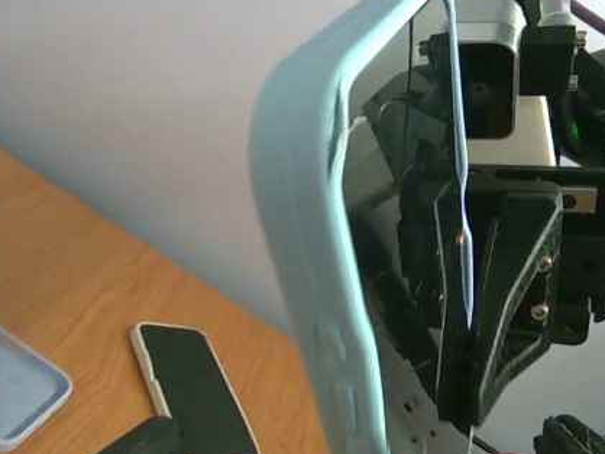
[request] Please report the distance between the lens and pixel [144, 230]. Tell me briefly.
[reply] In camera coordinates, pixel [144, 230] has a depth of 0.703 m.
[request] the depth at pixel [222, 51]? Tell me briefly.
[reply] Along the camera's viewing axis, pixel [222, 51] is 0.634 m out.
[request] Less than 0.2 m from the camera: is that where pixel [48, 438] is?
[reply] no
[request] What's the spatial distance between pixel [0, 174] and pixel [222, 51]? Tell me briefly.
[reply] A straight line from pixel [0, 174] to pixel [222, 51] would be 0.259 m long.
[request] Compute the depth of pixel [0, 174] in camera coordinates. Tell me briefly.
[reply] The camera is separated from pixel [0, 174] by 0.596 m.
